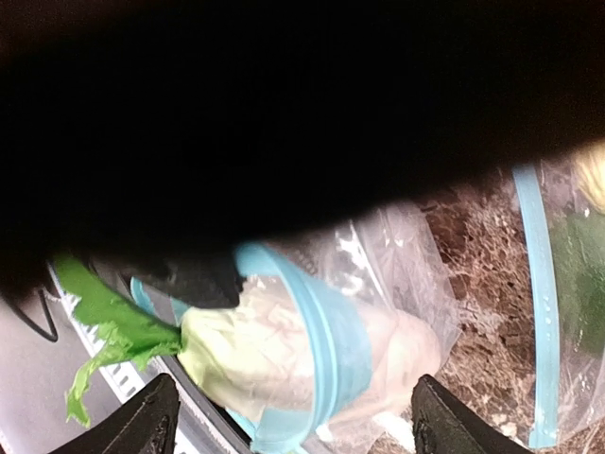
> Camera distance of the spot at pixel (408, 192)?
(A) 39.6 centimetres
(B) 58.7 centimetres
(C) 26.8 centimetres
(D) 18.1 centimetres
(D) 18.1 centimetres
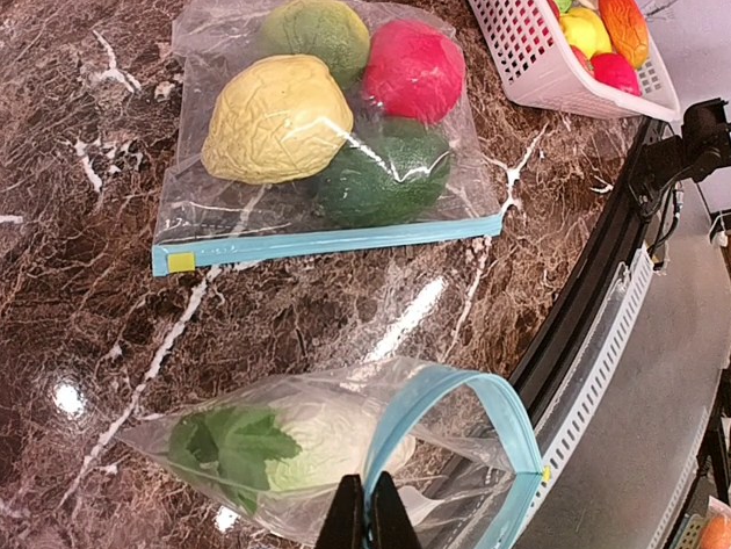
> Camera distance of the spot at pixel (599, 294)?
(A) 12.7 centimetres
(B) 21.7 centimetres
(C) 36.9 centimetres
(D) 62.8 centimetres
(C) 36.9 centimetres
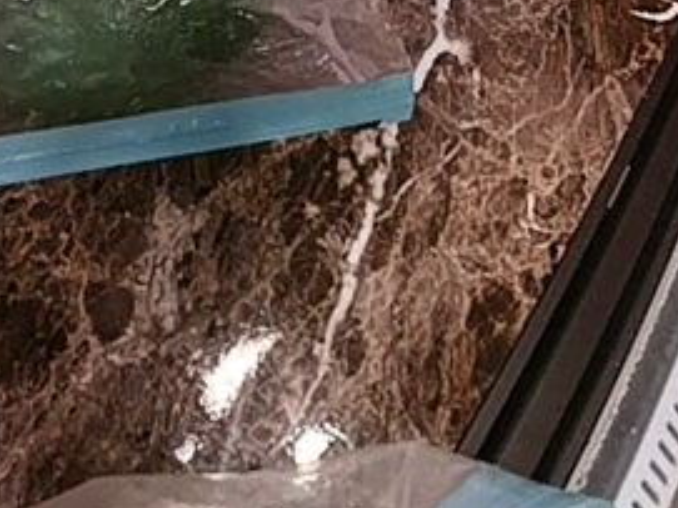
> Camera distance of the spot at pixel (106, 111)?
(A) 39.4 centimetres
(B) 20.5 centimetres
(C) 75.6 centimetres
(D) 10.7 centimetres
(B) 20.5 centimetres
